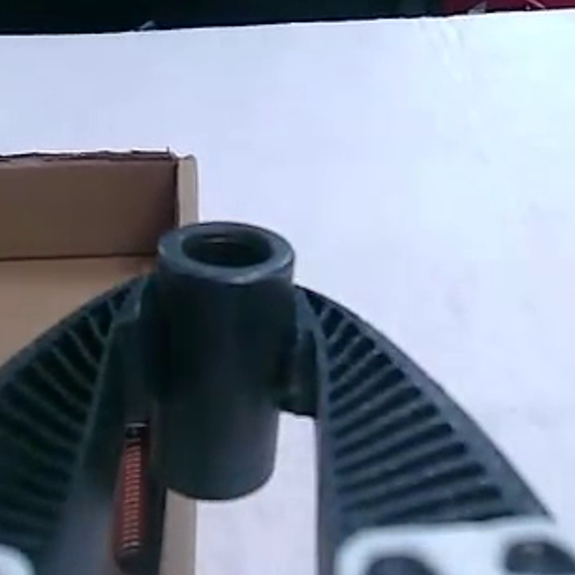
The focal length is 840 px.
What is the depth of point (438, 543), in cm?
7.8
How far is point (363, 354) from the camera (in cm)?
11.4
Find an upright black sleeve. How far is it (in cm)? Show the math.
Location: (226, 376)
Edge pixels: (204, 498), (233, 223)
Apparent span = sqrt((233 - 204)^2 + (498 - 223)^2) = 277 px
Real span ≈ 4.2 cm
Distance from the camera = focal length * real span / apparent span = 840 * 4.2 / 277 = 12.7 cm
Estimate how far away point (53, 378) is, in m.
0.106
